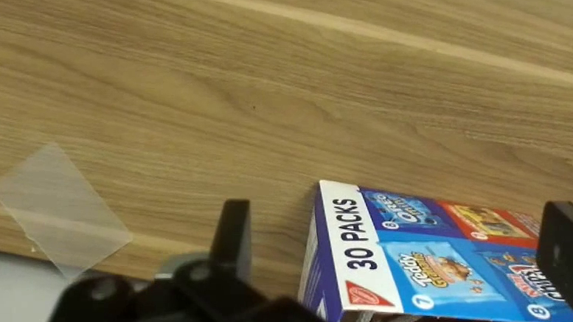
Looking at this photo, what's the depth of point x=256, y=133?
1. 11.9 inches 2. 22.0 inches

2

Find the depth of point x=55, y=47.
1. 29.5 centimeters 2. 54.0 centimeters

2

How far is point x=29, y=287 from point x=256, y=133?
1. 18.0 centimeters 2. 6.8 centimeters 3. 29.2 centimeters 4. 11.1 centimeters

3

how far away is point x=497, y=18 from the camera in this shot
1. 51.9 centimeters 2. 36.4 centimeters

1

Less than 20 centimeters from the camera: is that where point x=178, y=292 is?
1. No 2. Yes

2

